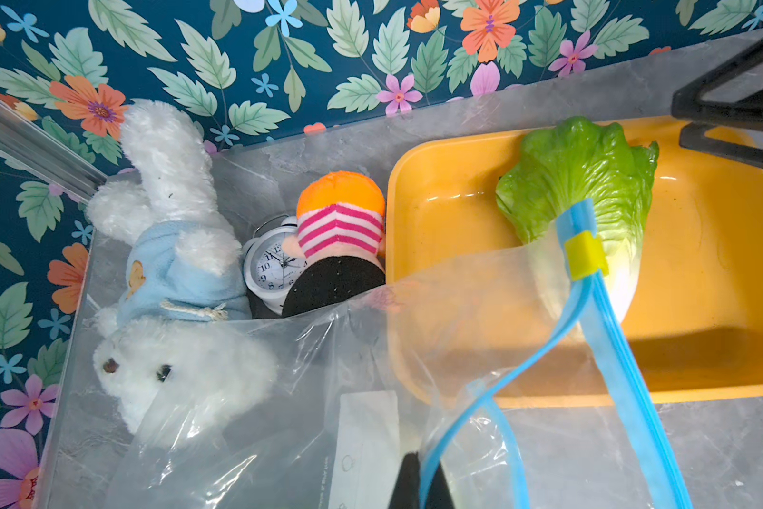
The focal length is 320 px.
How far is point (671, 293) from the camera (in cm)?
32.7
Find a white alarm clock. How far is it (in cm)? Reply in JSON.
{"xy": [271, 270], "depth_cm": 33.7}
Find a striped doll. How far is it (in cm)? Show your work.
Position in the image: (338, 239)
Endpoints: (333, 173), (333, 303)
Apparent span = 303 - 173 = 130 px
Actual span ≈ 11.7 cm
Distance = focal length × actual span / apparent span = 320 × 11.7 / 130 = 28.8 cm
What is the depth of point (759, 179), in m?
0.286
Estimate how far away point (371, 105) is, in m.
0.446
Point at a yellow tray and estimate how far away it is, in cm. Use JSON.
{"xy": [731, 324], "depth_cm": 30.6}
